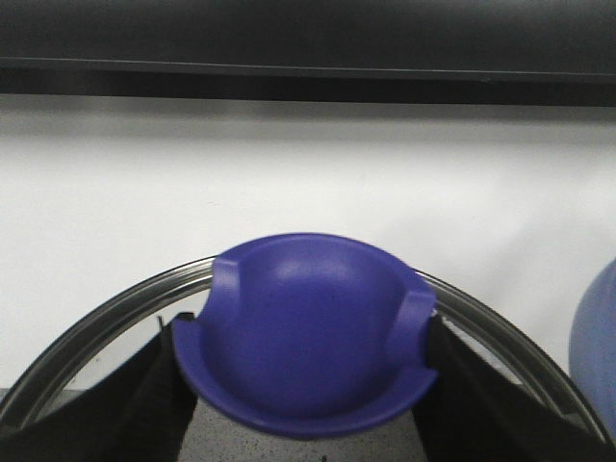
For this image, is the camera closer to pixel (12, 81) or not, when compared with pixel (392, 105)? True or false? true
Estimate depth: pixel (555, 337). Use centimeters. I'd say 48.2 centimetres.
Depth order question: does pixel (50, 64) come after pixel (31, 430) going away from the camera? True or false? true
